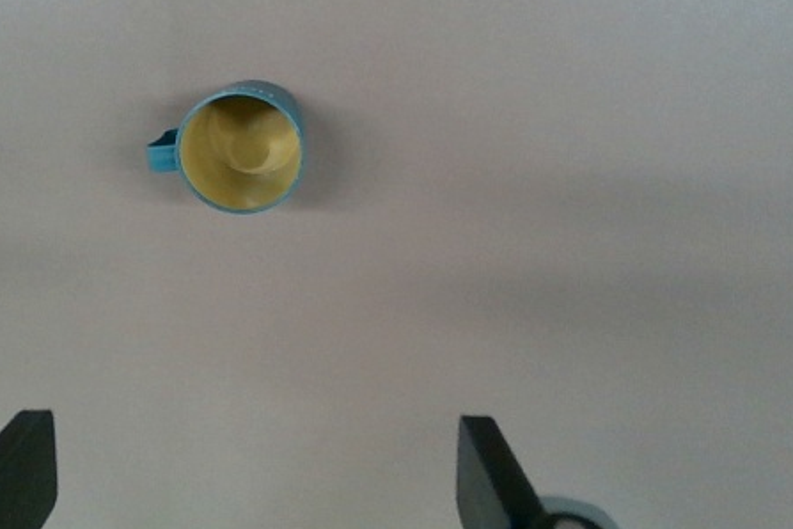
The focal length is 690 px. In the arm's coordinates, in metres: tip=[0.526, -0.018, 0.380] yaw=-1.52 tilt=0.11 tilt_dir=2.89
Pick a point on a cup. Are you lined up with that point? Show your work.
Cup: pixel (242, 148)
Where the gripper would land: (301, 171)
Error right in the picture: about -0.049 m
Error up in the picture: about 0.000 m
Picture right, in the arm's axes = (cos(yaw), sin(yaw)) = (cos(-1.52), sin(-1.52)) = (0.051, -0.999)
Picture up, in the arm's axes = (-sin(yaw), cos(yaw)) = (0.999, 0.051)
Move = error right * picture right + error up * picture up = -0.049 * (0.051, -0.999) + 0.000 * (0.999, 0.051) = (-0.002, 0.049) m
Goal = tip + move = (0.526, -0.018) + (-0.002, 0.049) = (0.524, 0.031) m
Distance to move = sqrt((-0.002)^2 + 0.049^2) = 0.049 m
Lined up (within 0.02 m)? 0.049 >= 0.02, so no
